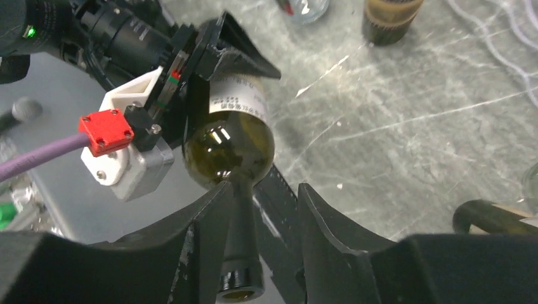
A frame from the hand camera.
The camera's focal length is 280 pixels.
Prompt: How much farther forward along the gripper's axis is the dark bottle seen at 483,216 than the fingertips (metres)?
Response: It's 0.081m.

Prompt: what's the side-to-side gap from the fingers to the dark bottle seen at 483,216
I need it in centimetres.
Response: Should be 27.7cm to the right.

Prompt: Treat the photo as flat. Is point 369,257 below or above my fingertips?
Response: In the photo, point 369,257 is below the fingertips.

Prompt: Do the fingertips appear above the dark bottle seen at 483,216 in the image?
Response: Yes.

